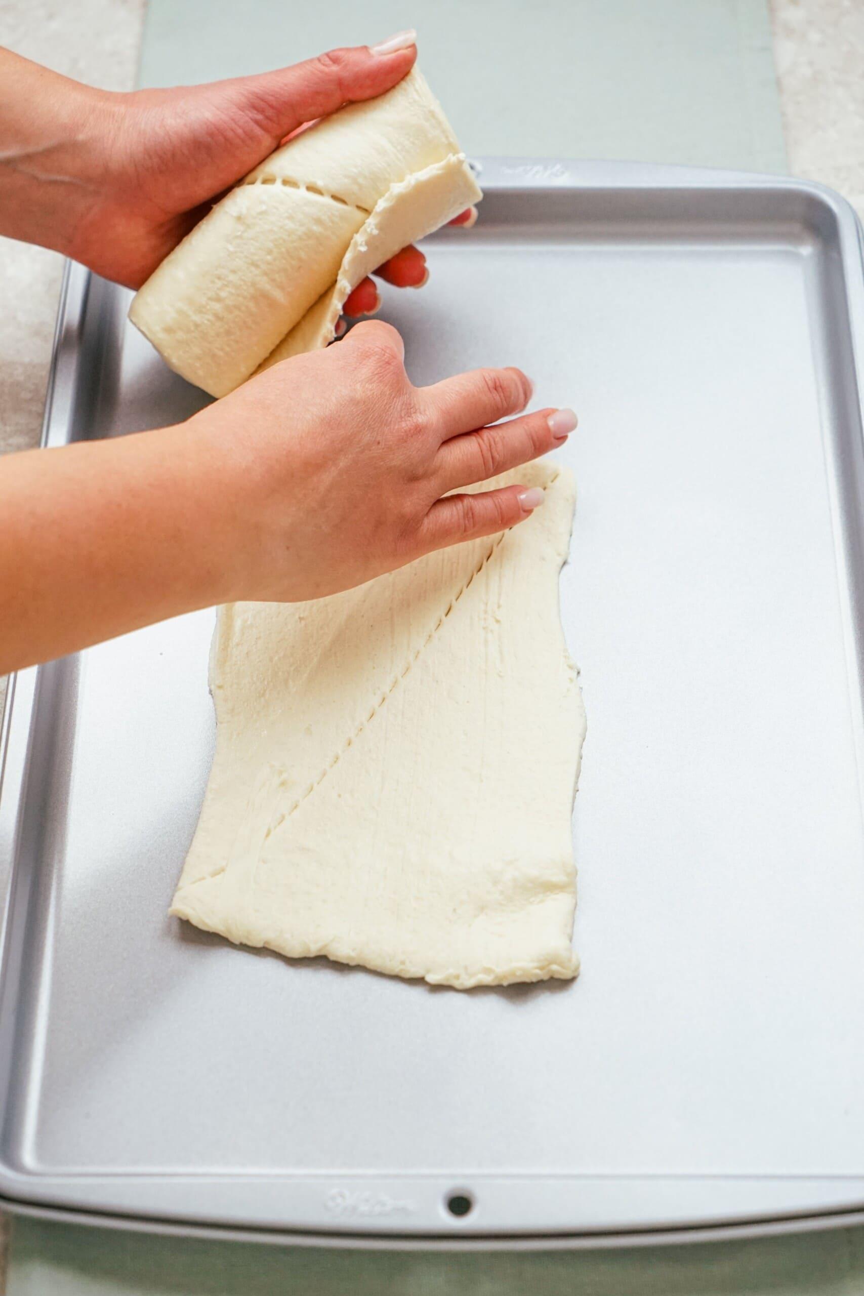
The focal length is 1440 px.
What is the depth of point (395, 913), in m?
0.57
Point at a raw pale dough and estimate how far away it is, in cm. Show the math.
Location: (401, 766)
Edge pixels: (319, 953), (536, 463)
Span in pixels = √((536 - 319)² + (953 - 463)²) = 536 px
Actual span ≈ 22.0 cm
Distance = focal length × actual span / span in pixels = 1440 × 22.0 / 536 = 59.1 cm
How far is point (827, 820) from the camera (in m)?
0.60
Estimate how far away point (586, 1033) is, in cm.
56.2
